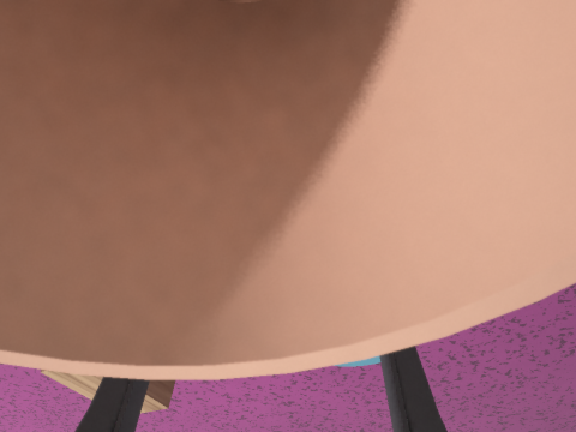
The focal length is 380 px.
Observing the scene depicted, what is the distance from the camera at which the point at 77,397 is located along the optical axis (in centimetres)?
26.9

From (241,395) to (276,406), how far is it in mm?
28

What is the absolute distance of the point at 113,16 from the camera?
7.2 centimetres

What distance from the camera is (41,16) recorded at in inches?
2.36

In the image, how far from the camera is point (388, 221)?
0.125 ft

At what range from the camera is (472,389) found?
0.24 m

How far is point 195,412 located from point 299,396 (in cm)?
8.4

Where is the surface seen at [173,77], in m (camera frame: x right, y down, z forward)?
(-0.021, -0.025, 0.069)

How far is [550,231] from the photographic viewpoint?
0.03 m

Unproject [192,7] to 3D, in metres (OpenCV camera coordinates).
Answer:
(-0.022, -0.048, 0.087)

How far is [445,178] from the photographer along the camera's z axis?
0.04m

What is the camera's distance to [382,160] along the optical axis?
0.04 metres

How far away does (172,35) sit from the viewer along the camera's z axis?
78 millimetres

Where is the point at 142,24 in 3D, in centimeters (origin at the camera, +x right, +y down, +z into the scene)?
(-2.9, -3.8, 7.5)
